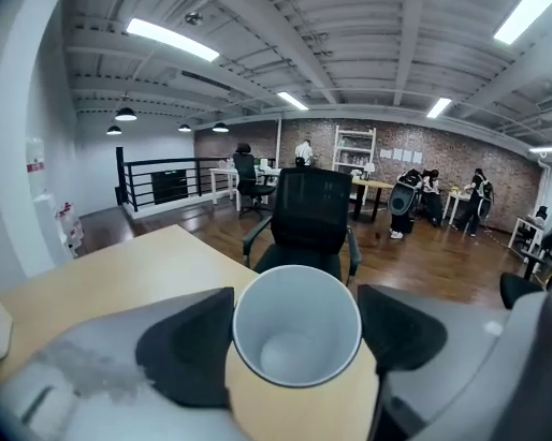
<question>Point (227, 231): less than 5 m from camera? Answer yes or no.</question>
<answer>Yes.</answer>
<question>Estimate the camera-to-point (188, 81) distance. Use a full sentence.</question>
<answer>Measured from the camera, point (188, 81) is 2.33 m away.</answer>
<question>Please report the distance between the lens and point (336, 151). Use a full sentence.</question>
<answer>The depth of point (336, 151) is 3.72 m.</answer>
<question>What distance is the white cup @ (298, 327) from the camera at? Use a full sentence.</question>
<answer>Measured from the camera, the white cup @ (298, 327) is 0.10 m away.</answer>
